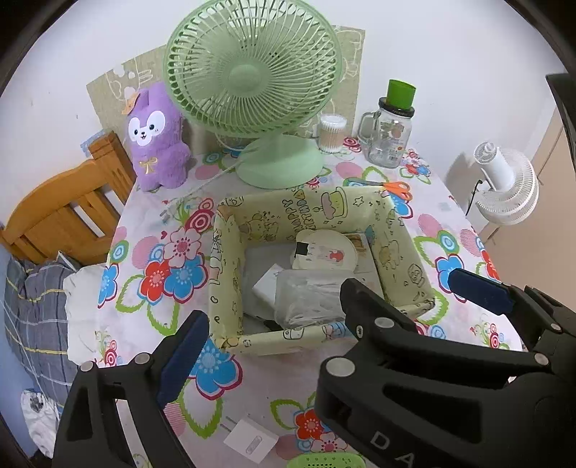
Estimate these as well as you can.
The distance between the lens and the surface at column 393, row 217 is 224 mm.
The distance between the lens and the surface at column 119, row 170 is 384 mm.
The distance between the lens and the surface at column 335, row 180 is 393 mm.
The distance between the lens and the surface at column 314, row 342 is 160 mm.
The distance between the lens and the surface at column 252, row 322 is 250 mm.
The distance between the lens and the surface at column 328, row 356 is 236 mm.
